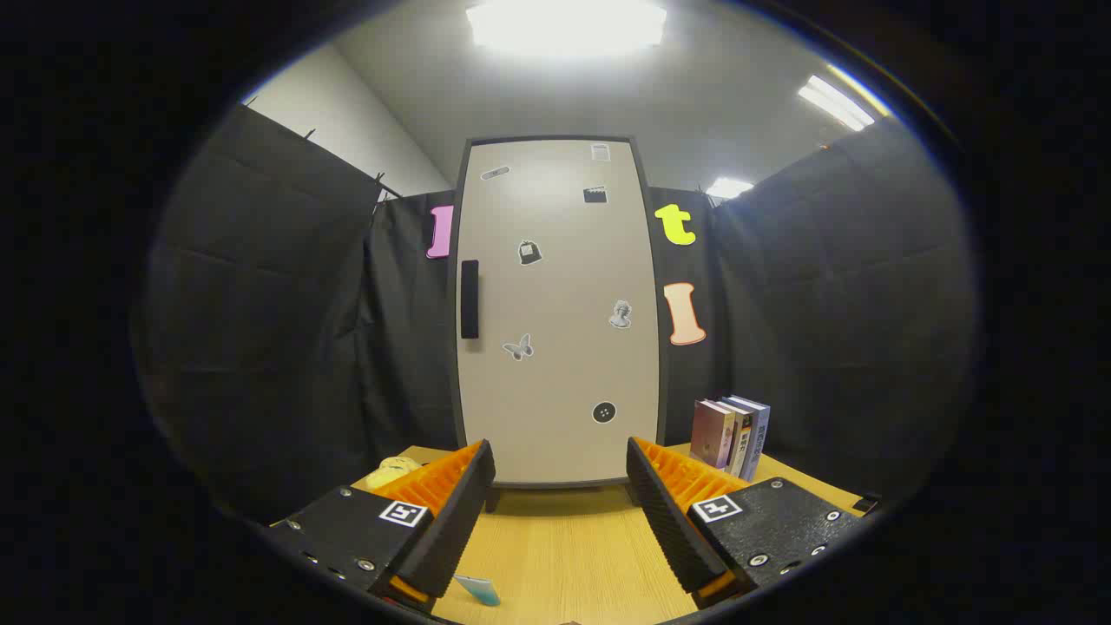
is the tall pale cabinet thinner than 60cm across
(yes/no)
yes

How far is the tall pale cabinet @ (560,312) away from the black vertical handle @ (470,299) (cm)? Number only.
15.1

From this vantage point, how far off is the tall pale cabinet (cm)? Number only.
46.1

